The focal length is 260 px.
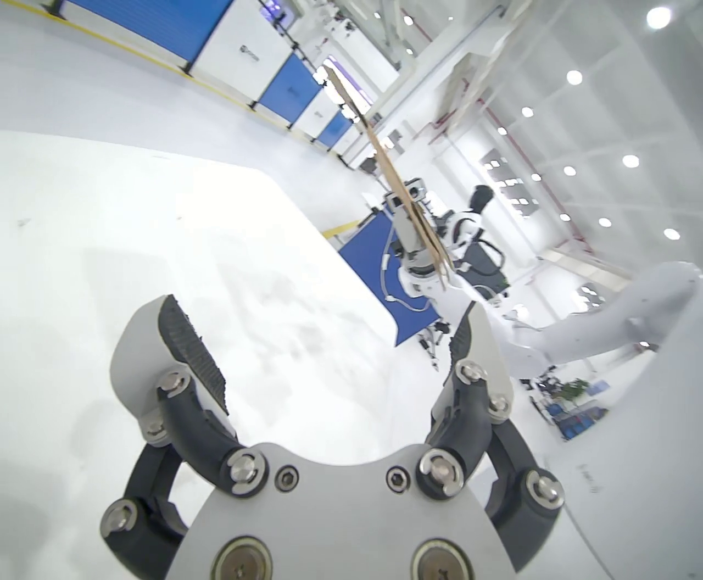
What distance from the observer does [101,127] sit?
52.45 inches

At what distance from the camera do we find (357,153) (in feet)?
20.79

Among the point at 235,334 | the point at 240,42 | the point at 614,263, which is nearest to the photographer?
the point at 235,334

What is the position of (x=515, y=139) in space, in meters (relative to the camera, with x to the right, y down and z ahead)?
(3.906, -3.539, 5.681)

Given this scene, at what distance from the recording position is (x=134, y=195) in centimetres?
33.3

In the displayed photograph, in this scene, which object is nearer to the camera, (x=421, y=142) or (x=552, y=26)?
(x=552, y=26)

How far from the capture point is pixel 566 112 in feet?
13.20

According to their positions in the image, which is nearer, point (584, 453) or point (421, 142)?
point (584, 453)

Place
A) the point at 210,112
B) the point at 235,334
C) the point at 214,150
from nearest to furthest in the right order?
the point at 235,334 < the point at 214,150 < the point at 210,112

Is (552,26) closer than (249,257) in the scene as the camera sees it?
No

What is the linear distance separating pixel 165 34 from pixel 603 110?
559.0 cm

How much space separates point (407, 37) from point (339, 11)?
1.53 metres

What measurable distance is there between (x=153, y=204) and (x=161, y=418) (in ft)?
1.25

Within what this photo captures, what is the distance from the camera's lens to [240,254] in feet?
1.42

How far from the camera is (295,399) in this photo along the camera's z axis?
0.33 metres

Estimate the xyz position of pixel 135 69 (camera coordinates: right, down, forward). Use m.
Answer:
(-1.753, -1.923, 2.026)

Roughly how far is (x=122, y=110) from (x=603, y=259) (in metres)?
8.28

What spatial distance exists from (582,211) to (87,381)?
24.850 feet

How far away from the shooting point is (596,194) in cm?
460.4

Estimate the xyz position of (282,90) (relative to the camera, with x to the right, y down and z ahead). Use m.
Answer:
(-0.983, -3.383, 4.168)

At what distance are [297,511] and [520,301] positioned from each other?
7.39 meters

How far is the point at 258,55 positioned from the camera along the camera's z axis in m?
3.38

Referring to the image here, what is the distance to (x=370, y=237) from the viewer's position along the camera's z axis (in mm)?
1302
